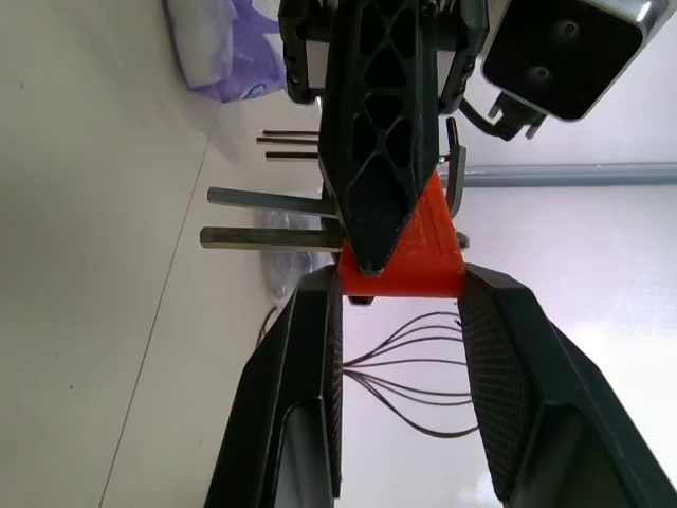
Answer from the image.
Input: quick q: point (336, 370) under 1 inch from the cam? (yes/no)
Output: no
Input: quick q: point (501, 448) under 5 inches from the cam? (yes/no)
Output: yes
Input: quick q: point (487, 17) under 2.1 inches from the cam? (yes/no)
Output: no
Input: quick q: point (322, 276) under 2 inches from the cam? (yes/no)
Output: no
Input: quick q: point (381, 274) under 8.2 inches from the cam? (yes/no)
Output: yes
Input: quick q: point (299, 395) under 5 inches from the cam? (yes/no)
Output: yes
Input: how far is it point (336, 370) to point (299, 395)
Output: 0.5 inches
